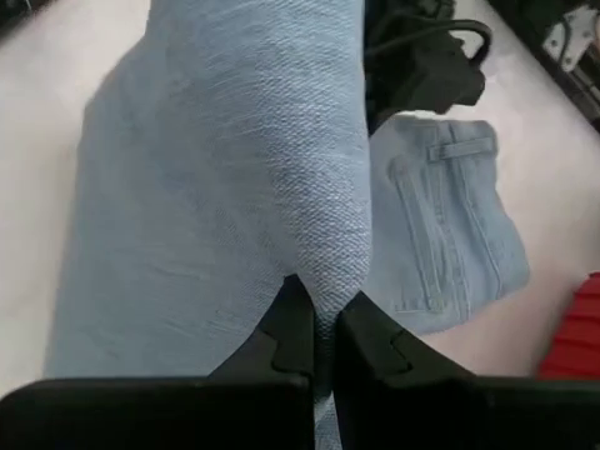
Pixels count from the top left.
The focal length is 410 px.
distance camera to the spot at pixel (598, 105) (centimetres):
56.1
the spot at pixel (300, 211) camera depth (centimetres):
9.7
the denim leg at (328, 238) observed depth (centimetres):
9.5
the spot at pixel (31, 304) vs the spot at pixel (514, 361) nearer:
spot at pixel (31, 304)
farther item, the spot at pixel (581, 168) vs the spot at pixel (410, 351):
spot at pixel (581, 168)
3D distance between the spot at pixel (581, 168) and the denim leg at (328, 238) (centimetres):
59.6
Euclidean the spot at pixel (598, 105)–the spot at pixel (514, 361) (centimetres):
36.3
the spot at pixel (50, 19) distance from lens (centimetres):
31.6
